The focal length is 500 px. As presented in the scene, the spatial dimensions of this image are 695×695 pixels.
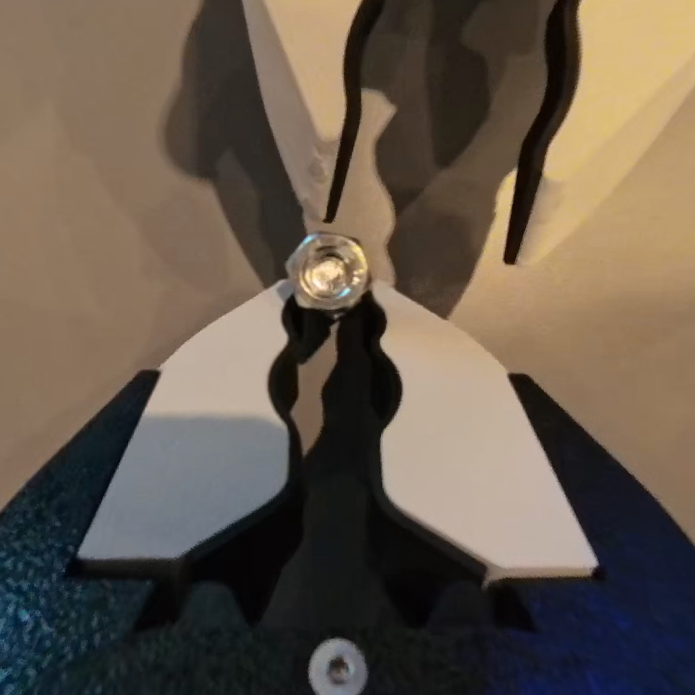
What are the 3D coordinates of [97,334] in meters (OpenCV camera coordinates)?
(-0.075, -0.004, 0.147)

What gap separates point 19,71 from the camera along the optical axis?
14.3 cm

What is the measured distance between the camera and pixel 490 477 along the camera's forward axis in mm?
77

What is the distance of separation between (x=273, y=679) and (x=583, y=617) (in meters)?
0.036

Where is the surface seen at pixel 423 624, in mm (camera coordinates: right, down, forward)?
(22, 80, 151)

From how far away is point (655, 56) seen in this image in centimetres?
7.4

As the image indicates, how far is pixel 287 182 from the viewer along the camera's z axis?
14.6 cm

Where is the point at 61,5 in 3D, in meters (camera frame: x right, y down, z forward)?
(-0.087, -0.104, 0.143)

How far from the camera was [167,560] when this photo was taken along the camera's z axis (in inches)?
2.51

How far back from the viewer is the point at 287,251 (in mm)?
147

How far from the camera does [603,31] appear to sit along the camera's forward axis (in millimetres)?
73

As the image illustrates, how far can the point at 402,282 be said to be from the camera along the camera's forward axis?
147 millimetres

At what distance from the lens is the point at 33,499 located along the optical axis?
70 millimetres
